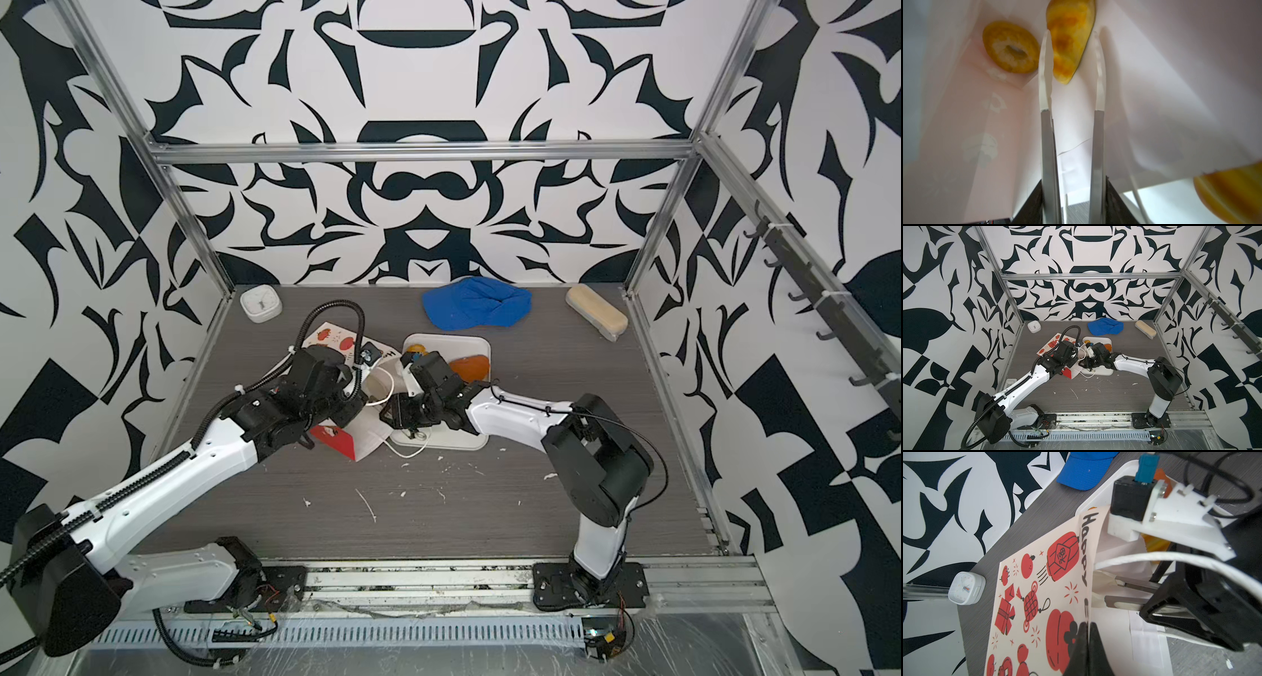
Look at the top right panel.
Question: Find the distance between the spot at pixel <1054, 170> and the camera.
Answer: 7.8 cm.

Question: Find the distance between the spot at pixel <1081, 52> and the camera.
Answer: 15.1 cm.

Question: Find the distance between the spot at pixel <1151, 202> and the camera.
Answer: 13.2 cm.

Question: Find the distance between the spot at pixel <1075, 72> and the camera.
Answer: 16.4 cm.

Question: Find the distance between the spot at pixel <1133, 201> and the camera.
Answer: 14.2 cm.

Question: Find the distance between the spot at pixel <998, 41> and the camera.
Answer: 18.9 cm.

